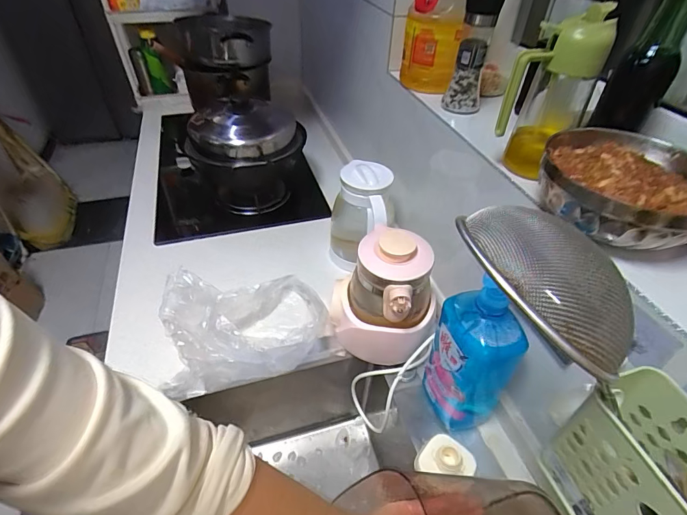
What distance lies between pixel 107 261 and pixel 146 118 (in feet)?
3.070

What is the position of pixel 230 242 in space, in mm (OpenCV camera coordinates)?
(-264, -36, 918)

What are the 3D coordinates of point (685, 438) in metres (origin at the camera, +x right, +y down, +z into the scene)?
(0.295, 0.156, 0.339)

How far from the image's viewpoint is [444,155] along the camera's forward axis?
0.839 metres

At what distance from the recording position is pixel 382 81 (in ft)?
3.890

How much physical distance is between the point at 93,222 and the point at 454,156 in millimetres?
1939

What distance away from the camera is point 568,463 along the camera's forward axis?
0.394 meters

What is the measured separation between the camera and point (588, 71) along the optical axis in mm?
434

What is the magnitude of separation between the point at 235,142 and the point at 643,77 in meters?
0.686

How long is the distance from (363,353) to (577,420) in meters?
0.347

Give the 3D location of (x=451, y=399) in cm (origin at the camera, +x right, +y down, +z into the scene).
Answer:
(15.4, 20.3, 56.2)

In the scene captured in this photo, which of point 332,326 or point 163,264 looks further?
point 163,264

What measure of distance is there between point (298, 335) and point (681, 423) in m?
0.458

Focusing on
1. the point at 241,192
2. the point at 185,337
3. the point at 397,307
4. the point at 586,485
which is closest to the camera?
the point at 586,485

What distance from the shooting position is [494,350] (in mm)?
476

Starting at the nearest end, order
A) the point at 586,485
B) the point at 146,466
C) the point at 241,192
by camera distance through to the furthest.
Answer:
the point at 146,466 → the point at 586,485 → the point at 241,192

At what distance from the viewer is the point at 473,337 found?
48.6 centimetres

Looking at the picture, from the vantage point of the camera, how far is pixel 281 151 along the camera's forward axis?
89.0cm

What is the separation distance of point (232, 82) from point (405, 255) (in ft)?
2.760

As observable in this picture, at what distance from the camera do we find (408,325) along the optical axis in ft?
2.023

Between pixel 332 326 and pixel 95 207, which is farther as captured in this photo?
pixel 95 207

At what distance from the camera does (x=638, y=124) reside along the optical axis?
1.580 feet

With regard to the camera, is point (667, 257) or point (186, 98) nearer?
point (667, 257)
